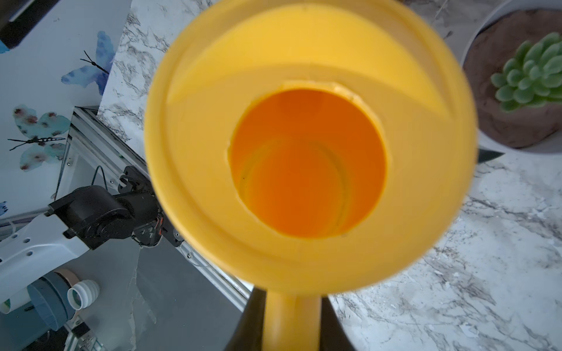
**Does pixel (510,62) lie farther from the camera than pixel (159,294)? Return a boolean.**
false

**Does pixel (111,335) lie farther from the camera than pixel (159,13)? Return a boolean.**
true

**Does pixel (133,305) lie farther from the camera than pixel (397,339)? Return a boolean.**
true

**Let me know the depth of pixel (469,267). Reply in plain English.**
0.286 m, roughly.

